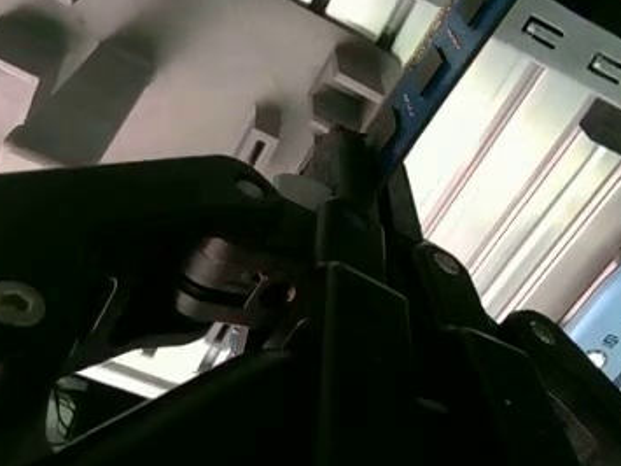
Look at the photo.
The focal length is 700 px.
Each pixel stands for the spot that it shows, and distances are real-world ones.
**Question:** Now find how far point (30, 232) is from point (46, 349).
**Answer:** 0.7 inches

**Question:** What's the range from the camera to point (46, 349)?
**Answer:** 2.8 inches

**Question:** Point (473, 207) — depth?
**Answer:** 16.2 inches

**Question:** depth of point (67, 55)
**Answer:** 14.1 inches

